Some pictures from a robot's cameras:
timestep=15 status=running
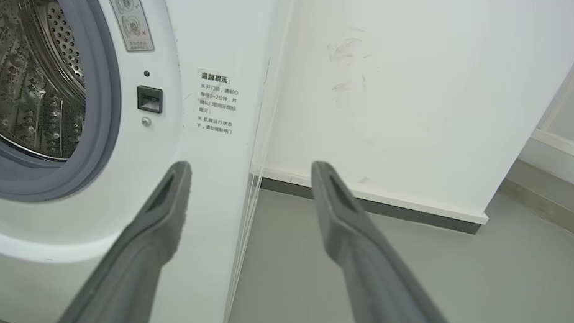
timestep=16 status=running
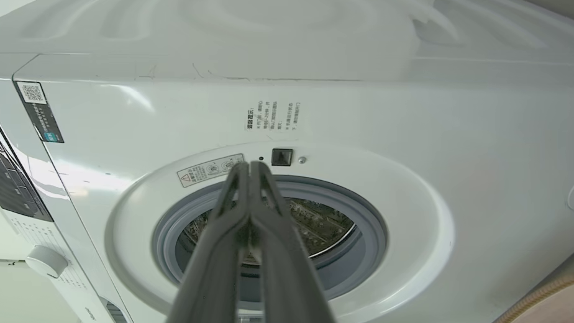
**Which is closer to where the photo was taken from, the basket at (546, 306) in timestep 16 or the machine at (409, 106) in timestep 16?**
The machine is closer.

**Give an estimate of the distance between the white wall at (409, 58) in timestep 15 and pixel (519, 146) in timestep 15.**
Around 0.394 metres, point to point.

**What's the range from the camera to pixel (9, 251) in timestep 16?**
1.179 metres, roughly.

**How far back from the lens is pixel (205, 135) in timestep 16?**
About 0.286 metres.

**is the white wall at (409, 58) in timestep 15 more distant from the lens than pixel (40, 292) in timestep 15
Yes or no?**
Yes

